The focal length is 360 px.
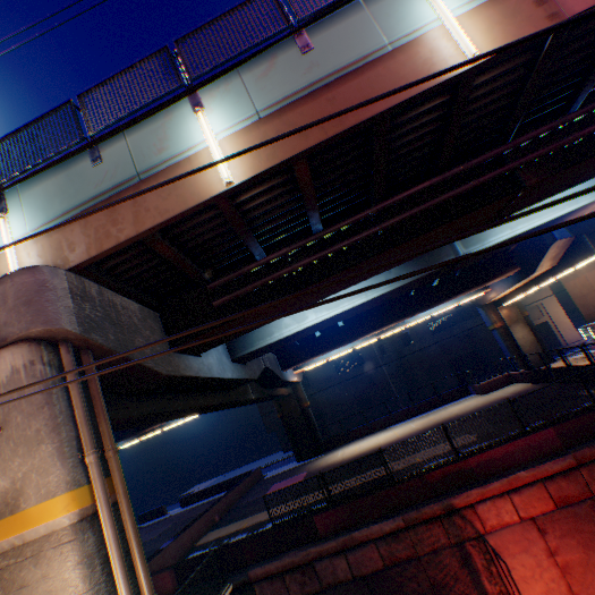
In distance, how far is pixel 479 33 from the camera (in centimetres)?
716

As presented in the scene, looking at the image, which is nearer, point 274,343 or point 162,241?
point 162,241

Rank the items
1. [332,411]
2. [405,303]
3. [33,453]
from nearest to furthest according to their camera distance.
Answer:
1. [33,453]
2. [405,303]
3. [332,411]

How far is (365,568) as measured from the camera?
12.5m

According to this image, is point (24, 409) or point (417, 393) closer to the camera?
point (24, 409)

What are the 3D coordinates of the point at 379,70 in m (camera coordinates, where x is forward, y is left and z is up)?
(7.32, -1.55, 4.35)

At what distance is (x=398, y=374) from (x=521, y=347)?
16251mm

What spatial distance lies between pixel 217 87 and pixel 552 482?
15464mm

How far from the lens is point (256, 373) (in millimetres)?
18782

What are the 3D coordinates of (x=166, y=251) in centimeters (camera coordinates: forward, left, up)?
(824, 304, 105)

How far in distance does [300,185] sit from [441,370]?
1646 inches

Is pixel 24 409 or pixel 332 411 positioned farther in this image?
pixel 332 411

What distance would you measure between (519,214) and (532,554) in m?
14.4

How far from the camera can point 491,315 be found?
34.7 metres

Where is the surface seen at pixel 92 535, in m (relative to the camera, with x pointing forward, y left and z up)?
(5.78, 3.49, -4.05)

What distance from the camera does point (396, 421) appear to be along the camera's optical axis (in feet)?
112

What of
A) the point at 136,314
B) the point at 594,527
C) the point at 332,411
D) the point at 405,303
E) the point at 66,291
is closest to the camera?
the point at 66,291

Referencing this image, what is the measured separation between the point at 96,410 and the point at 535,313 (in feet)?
164

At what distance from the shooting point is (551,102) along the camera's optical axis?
986cm

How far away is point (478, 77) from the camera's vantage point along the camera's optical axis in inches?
313

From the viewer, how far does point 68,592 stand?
207 inches

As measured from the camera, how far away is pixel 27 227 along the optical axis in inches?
306

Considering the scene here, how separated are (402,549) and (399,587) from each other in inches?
49.1
